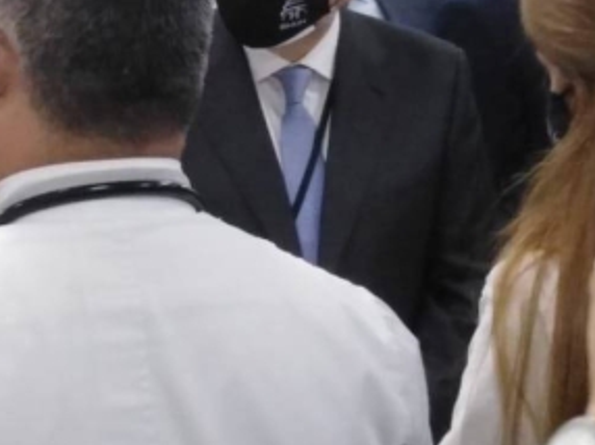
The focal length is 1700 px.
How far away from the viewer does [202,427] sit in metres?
1.53

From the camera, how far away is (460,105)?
2.89m

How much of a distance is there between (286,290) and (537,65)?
5.87 ft

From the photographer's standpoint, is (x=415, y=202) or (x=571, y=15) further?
(x=415, y=202)

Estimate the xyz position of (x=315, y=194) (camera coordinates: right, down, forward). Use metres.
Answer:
(0.03, -0.05, 2.80)

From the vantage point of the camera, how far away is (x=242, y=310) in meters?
1.59

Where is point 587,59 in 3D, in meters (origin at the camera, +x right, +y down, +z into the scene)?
(0.32, -0.18, 1.86)

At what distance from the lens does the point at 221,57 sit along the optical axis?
285 cm

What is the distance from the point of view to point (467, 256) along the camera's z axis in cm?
285

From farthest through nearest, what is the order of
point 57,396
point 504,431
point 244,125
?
point 244,125 > point 504,431 > point 57,396

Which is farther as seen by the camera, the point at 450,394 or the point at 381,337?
the point at 450,394

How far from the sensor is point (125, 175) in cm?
159

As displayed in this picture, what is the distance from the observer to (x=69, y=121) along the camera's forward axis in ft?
5.19

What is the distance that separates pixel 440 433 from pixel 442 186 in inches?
16.5

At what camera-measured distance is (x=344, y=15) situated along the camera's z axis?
2.97m

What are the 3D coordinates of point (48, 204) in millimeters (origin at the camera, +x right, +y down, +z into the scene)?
(-231, -16, 1576)

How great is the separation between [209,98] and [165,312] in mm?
1277

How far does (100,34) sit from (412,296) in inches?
52.9

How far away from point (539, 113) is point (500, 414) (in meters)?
1.54

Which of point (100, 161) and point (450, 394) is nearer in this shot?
point (100, 161)

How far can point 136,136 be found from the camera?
5.26ft

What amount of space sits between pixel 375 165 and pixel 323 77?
0.20m

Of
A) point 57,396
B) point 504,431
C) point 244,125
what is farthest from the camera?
point 244,125
